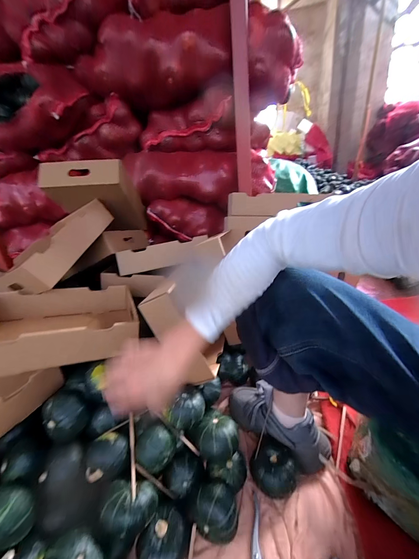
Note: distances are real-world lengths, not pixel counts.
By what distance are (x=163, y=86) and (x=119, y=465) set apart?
1094 millimetres

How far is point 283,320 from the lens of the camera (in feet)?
1.187

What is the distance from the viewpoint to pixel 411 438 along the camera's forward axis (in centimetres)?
40.2

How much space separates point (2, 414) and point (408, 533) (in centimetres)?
75.9

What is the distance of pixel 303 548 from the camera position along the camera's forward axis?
1.386 ft

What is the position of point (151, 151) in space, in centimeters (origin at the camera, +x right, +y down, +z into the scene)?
(-23.5, -51.8, 94.5)

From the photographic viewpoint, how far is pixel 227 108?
0.795 metres

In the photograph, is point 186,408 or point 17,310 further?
point 17,310

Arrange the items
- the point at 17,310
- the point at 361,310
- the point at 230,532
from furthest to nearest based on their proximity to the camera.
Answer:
1. the point at 17,310
2. the point at 230,532
3. the point at 361,310

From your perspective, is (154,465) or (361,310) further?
(154,465)

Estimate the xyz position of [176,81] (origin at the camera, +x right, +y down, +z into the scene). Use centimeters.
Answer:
(-11.1, -67.5, 79.8)

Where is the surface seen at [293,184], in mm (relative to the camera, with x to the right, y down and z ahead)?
(688, -783, 1927)

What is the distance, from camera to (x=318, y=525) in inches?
17.56

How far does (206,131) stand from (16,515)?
1.106 meters

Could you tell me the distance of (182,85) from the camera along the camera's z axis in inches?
32.09

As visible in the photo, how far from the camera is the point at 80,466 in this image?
0.456 metres

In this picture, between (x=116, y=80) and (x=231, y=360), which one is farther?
(x=116, y=80)

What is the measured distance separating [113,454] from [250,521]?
0.991 ft

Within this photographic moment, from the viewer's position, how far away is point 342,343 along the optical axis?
0.347 m

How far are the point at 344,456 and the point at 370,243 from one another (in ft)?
1.852

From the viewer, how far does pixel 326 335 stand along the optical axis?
0.351 metres

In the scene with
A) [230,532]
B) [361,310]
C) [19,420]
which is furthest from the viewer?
[19,420]

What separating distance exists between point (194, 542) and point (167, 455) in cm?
15.4
